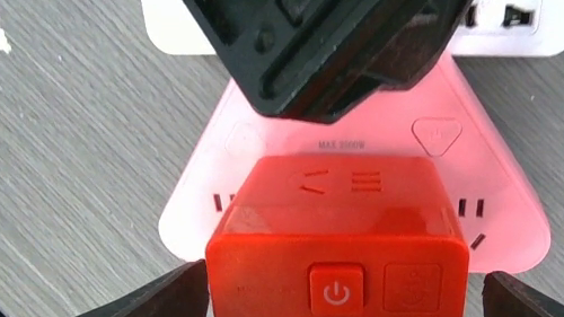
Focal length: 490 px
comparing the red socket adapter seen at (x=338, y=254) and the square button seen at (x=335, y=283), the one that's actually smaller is the square button.
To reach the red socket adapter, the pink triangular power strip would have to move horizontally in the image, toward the left.
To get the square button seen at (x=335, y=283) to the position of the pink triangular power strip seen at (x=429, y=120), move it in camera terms 1.2 inches right, 1.9 inches up and 2.0 inches forward.
